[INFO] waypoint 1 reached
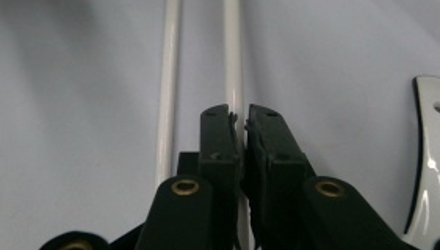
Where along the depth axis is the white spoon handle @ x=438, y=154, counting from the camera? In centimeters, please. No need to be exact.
From where the picture was taken, the white spoon handle @ x=438, y=154 is about 12 cm away.
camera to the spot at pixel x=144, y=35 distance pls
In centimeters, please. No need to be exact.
Measured from the camera, the spot at pixel x=144, y=35 is 17 cm away.
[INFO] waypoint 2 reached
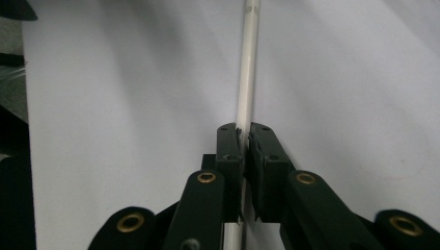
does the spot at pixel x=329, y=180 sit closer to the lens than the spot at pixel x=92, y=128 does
Yep.
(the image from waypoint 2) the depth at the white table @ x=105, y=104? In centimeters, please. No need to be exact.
Judging by eye, the white table @ x=105, y=104 is 13 cm from the camera.
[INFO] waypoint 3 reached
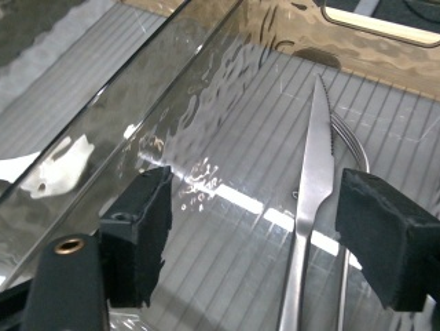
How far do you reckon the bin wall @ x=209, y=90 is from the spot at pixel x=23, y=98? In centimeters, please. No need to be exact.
The actual distance between the bin wall @ x=209, y=90 and the spot at pixel x=23, y=98 is close to 19 cm.
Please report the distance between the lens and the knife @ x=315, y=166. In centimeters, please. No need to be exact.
The camera sees the knife @ x=315, y=166 at a depth of 20 cm.
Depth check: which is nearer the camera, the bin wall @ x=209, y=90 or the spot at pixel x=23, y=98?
Comparing how far the bin wall @ x=209, y=90 and the spot at pixel x=23, y=98 are from the camera, the nearer is the bin wall @ x=209, y=90.
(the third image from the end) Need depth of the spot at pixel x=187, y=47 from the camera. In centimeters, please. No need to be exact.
The estimated depth of the spot at pixel x=187, y=47 from the camera is 16 cm.
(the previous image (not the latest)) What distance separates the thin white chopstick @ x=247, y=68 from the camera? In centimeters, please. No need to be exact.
The camera sees the thin white chopstick @ x=247, y=68 at a depth of 13 cm.
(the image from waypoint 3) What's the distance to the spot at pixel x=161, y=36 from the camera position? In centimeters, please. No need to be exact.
The distance from the camera to the spot at pixel x=161, y=36 is 18 cm.
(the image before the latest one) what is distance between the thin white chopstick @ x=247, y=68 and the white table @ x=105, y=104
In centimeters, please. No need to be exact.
The distance from the thin white chopstick @ x=247, y=68 to the white table @ x=105, y=104 is 9 cm.
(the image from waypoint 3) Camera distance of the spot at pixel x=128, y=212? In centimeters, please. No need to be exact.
The distance between the camera and the spot at pixel x=128, y=212 comes out to 7 cm.
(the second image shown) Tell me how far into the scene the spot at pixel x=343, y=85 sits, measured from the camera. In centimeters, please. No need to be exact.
Looking through the camera, the spot at pixel x=343, y=85 is about 12 cm away.
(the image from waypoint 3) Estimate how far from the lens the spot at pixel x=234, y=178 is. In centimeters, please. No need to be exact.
The spot at pixel x=234, y=178 sits 21 cm from the camera.
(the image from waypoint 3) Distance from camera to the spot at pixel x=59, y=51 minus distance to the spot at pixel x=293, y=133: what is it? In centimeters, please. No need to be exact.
From the camera, the spot at pixel x=59, y=51 is more distant than the spot at pixel x=293, y=133 by 8 cm.
